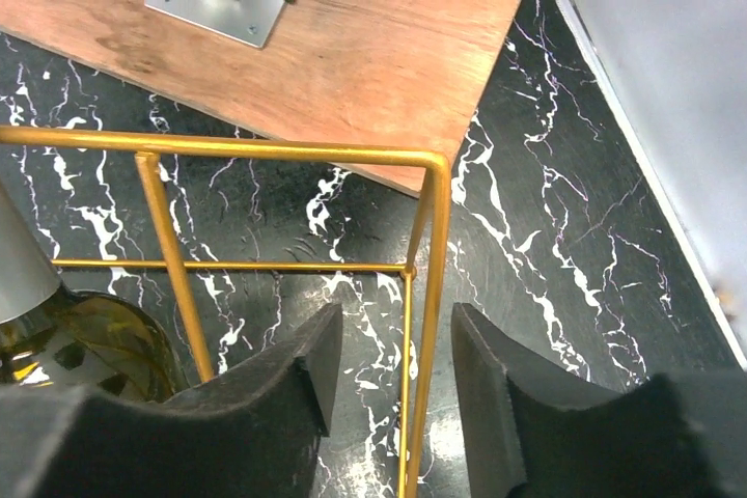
Query: Sideways distance, fingertips to the wine bottle? Use a full sentence.
Result: For the fingers to line up with the wine bottle, the hand should shift 10.1 centimetres left.
